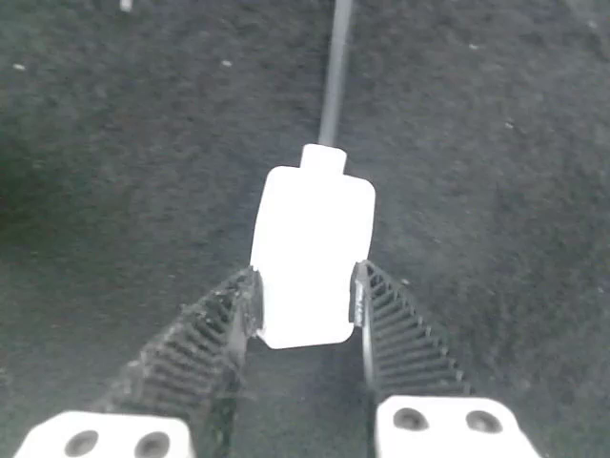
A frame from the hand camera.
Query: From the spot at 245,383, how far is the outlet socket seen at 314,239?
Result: about 5.8 cm
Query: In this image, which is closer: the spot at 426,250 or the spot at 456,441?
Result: the spot at 456,441
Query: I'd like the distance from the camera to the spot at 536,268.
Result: about 14.4 cm
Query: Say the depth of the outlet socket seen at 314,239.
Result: about 12.7 cm
